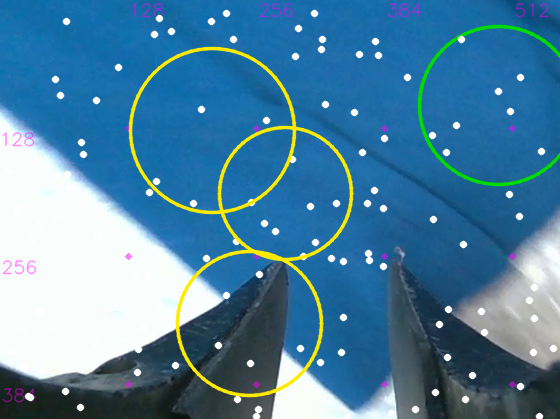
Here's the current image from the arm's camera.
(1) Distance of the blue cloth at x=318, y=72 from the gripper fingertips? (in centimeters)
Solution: 8.6 cm
